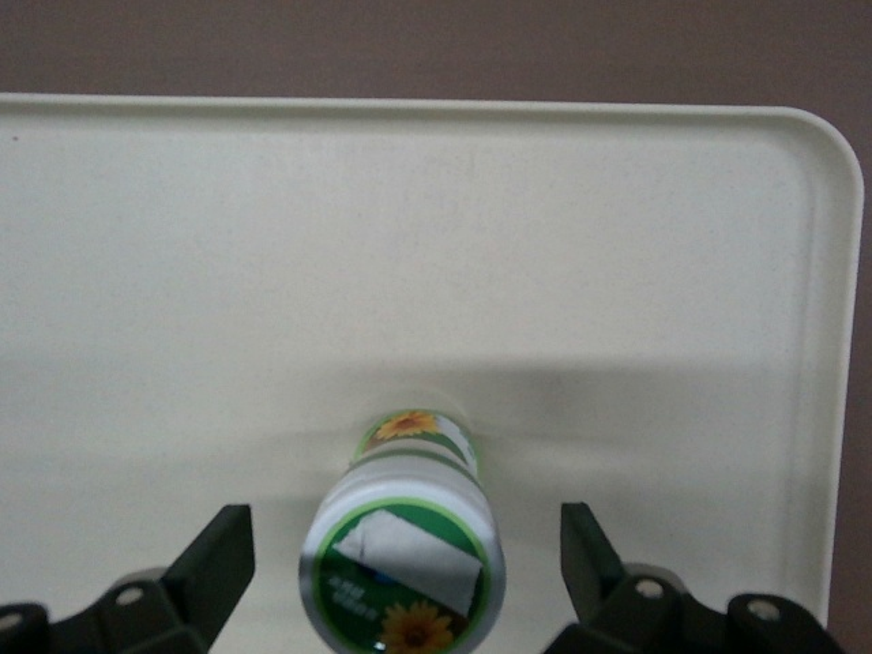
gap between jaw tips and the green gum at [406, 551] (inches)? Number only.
0.8
